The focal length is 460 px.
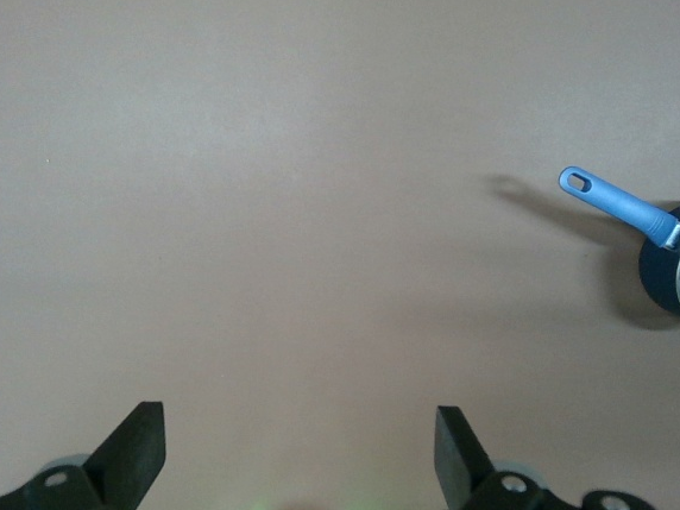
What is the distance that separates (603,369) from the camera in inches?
25.71

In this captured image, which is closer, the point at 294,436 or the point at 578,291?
the point at 578,291

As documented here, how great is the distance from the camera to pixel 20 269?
656mm

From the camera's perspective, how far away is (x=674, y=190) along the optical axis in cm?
61.7

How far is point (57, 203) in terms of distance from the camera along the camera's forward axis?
64.1 centimetres

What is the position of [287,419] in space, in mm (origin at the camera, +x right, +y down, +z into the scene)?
(-78, 243, 677)

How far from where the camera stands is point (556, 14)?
0.590 m

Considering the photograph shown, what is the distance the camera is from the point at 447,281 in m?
0.642

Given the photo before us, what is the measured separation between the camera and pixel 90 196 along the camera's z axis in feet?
2.095

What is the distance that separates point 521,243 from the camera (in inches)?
24.87

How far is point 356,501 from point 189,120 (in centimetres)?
60.4

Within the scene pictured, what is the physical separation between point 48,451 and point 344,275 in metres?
0.539

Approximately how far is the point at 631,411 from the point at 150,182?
2.476 feet

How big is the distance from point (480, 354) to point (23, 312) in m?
0.671

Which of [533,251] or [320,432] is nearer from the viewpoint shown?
[533,251]

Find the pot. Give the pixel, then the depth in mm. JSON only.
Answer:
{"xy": [668, 275], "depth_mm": 572}

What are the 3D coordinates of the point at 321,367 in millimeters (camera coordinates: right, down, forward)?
(-27, 163, 664)
